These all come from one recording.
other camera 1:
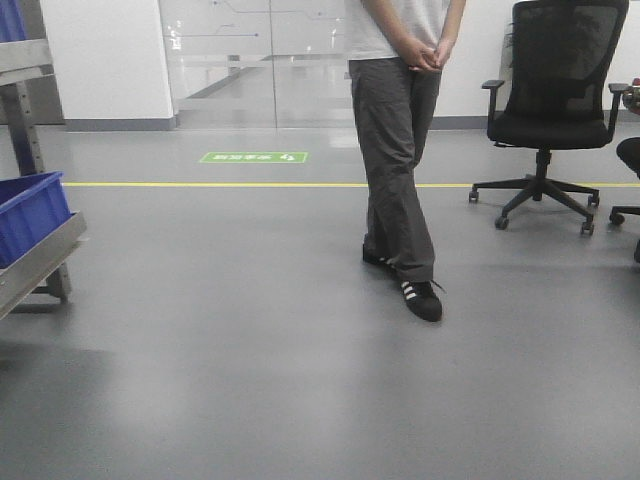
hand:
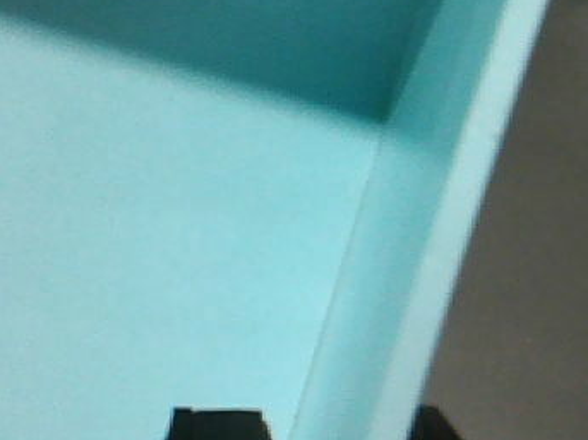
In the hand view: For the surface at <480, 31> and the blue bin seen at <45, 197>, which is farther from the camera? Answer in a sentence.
Of the surface at <480, 31> and the blue bin seen at <45, 197>, the more distant from the viewpoint is the blue bin seen at <45, 197>.
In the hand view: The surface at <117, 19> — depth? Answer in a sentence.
Judging by eye, the surface at <117, 19> is 0.194 m from the camera.
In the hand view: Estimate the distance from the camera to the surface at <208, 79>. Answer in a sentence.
The camera sees the surface at <208, 79> at a depth of 0.193 m.
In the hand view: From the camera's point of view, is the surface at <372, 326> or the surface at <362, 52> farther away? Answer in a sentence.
When the surface at <362, 52> and the surface at <372, 326> are compared by camera distance, the farther is the surface at <362, 52>.
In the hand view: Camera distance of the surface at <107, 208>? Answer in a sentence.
In camera coordinates, the surface at <107, 208> has a depth of 0.187 m.
